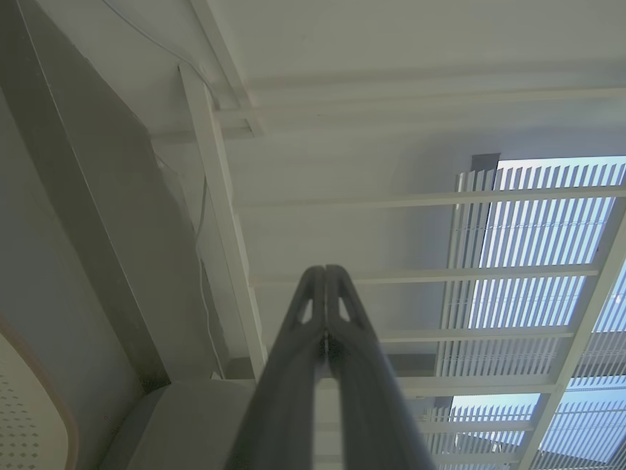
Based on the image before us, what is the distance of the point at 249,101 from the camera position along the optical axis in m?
0.73

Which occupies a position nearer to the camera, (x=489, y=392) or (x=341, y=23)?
(x=341, y=23)

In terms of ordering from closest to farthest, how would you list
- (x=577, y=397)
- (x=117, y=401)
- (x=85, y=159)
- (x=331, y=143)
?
(x=85, y=159) < (x=117, y=401) < (x=331, y=143) < (x=577, y=397)

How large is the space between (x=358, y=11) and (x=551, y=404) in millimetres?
1252

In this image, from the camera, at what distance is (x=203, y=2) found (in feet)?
1.75

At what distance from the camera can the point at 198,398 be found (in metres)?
0.76

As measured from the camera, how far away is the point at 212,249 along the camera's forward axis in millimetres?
1140

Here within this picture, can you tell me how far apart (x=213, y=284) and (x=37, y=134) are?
72.9 centimetres

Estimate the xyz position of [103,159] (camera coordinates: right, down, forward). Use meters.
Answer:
(-0.401, -0.144, 0.692)

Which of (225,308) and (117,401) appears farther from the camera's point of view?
(225,308)

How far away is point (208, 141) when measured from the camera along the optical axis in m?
0.74

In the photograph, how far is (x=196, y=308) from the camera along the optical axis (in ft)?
3.52

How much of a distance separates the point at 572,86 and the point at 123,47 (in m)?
0.88

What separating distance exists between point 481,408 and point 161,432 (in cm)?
104.8

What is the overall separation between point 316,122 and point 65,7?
1.644 ft

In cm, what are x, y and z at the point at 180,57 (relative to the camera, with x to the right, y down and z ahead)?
(-23.1, -31.3, 63.5)

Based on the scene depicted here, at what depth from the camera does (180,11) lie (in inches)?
21.92

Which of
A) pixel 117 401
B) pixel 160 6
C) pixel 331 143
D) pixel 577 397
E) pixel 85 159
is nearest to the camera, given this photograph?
pixel 160 6

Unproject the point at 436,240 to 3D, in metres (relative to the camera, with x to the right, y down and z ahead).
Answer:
(0.397, 0.018, 1.103)

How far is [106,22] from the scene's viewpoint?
1.893 feet

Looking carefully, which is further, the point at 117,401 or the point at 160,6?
the point at 117,401

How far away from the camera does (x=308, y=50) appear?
0.64 metres

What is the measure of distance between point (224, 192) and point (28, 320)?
41.8cm
